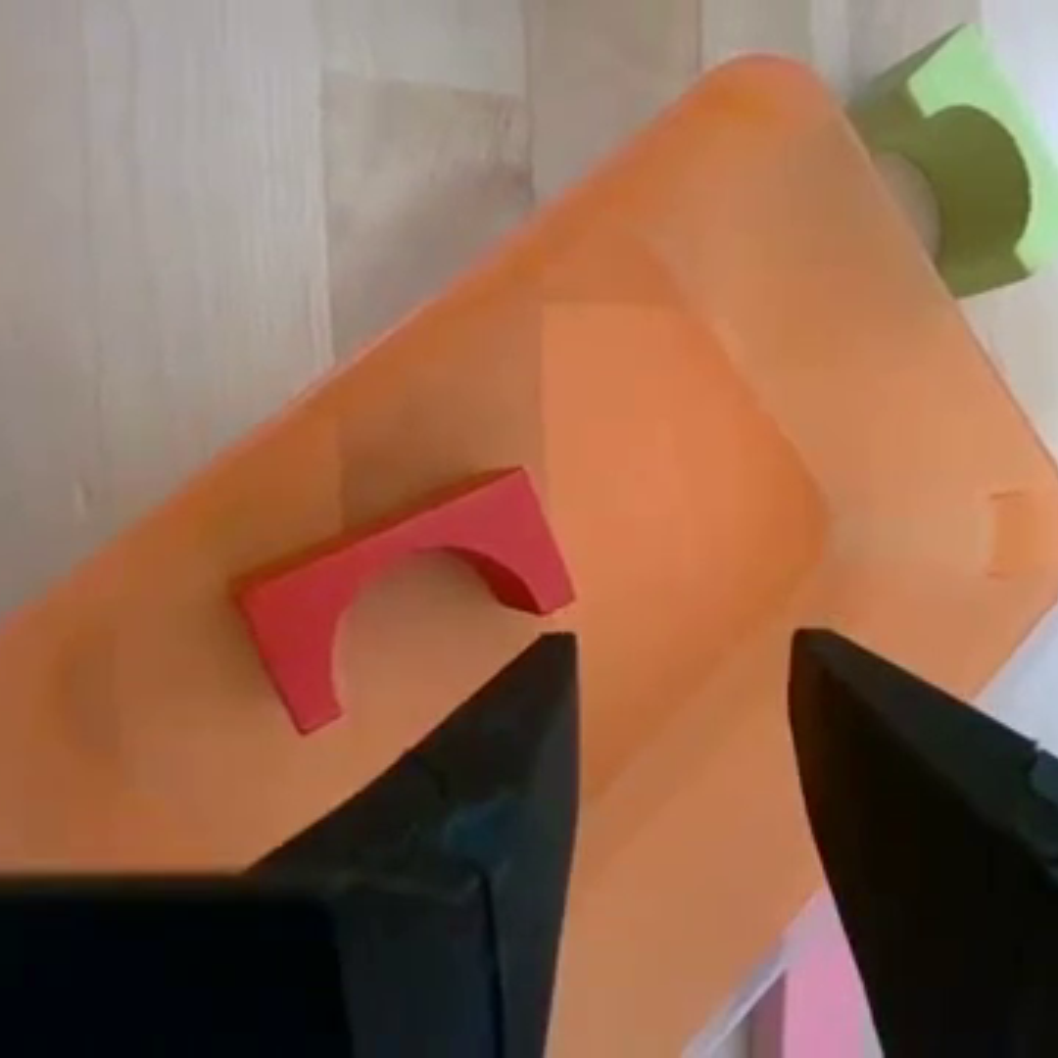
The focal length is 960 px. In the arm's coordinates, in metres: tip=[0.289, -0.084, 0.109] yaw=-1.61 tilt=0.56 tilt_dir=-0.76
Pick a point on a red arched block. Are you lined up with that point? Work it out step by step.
Red arched block: at (480, 518)
Where the gripper would land: (442, 632)
Error right in the picture ≈ -0.001 m
Error up in the picture ≈ 0.024 m
Picture right, in the arm's axes = (cos(yaw), sin(yaw)) = (cos(-1.61), sin(-1.61)) = (-0.039, -0.999)
Picture up, in the arm's axes = (-sin(yaw), cos(yaw)) = (0.999, -0.039)
Move = error right × picture right + error up × picture up = -0.001 × (-0.039, -0.999) + 0.024 × (0.999, -0.039) = (0.024, 0.000) m
New position = tip + move = (0.289, -0.084) + (0.024, 0.000) = (0.313, -0.084) m
Distance to move = √(0.024² + 0.000²) = 0.024 m
Lined up (within 0.02 m)? 0.024 ≥ 0.02, so no
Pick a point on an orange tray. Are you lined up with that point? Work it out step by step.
Orange tray: at (700, 351)
Where the gripper would land: (442, 632)
Error right in the picture ≈ 0.065 m
Error up in the picture ≈ 0.070 m
Picture right, in the arm's axes = (cos(yaw), sin(yaw)) = (cos(-1.61), sin(-1.61)) = (-0.039, -0.999)
Picture up, in the arm's axes = (-sin(yaw), cos(yaw)) = (0.999, -0.039)
Move = error right × picture right + error up × picture up = 0.065 × (-0.039, -0.999) + 0.070 × (0.999, -0.039) = (0.067, -0.068) m
New position = tip + move = (0.289, -0.084) + (0.067, -0.068) = (0.356, -0.152) m
Distance to move = √(0.067² + (-0.068)²) = 0.095 m
Lined up (within 0.02 m)? 0.095 ≥ 0.02, so no
